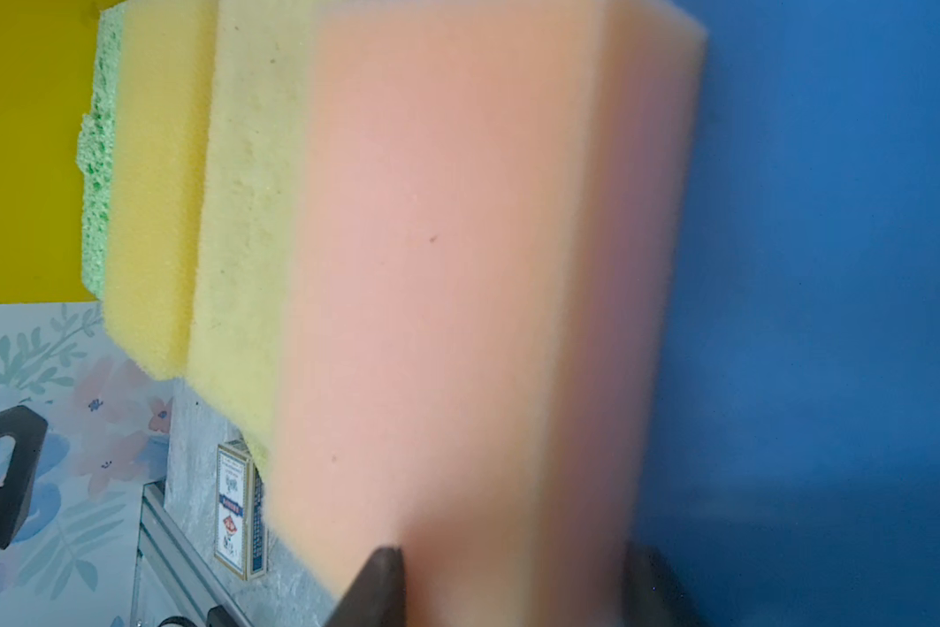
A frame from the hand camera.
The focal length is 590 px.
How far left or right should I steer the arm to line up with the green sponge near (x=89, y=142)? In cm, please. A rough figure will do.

Left: 18cm.

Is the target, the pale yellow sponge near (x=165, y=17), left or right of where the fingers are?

Left.

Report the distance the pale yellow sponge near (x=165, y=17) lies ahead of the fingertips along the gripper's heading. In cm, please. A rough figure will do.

About 13cm.

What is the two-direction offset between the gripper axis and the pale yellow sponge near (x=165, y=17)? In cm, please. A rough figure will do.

Left: 10cm / up: 6cm.

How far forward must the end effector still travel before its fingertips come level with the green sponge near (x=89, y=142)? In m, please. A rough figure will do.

About 0.19m.

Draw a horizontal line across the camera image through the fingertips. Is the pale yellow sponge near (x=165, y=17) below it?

No.

